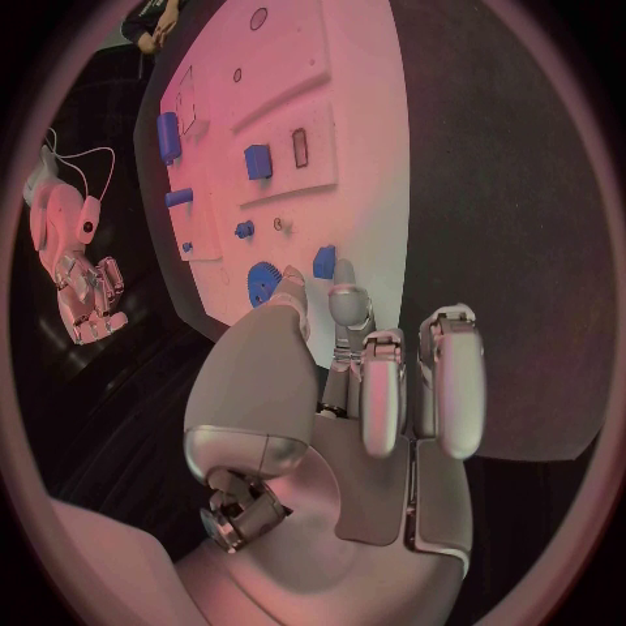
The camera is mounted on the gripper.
Camera distance of the point at <175, 329>? Answer in metres. 0.880 metres
Determine the distance from the point at <224, 197> to the point at <191, 171>. Answer in metres. 0.094 metres
If you measured straight from the point at <175, 329> to the point at <333, 209> with a ruler, what would you get? Answer in metres. 1.161 metres
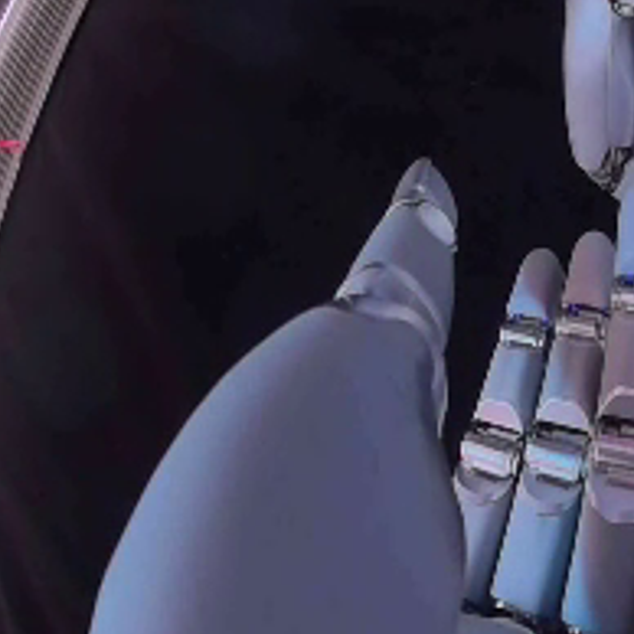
Camera distance of the point at <495, 256>? Answer in metres. 0.537 metres
Determine the distance from the point at <403, 8> to the point at <495, 256>. Answer in metres. 0.380 metres
If you measured straight from the point at <80, 272> to the point at <171, 387> with a ruler, what would you get? Answer in metres. 0.349 metres
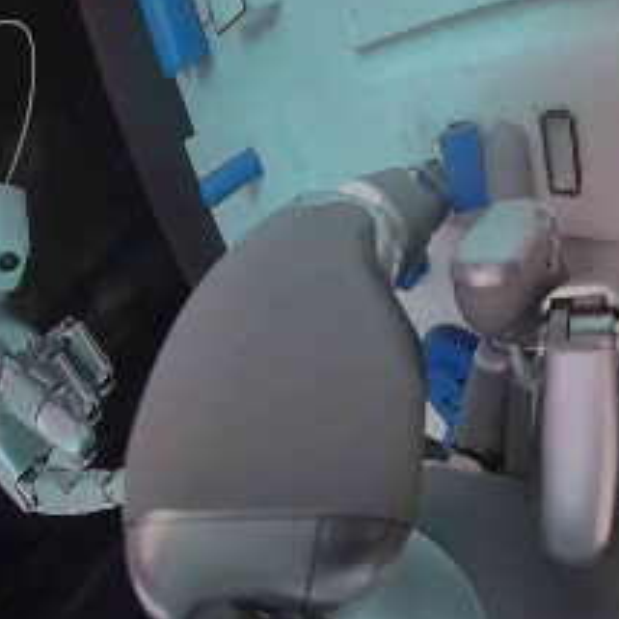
Camera distance of the point at <354, 85>? Answer in metres. 0.164 metres
Determine the distance from the point at <143, 94> to the point at <174, 215>. Answer in metres. 0.136 metres
If you measured straight from the point at <487, 30> to the point at <105, 221> with a ruler, what would you get? Answer in metres. 1.023 metres
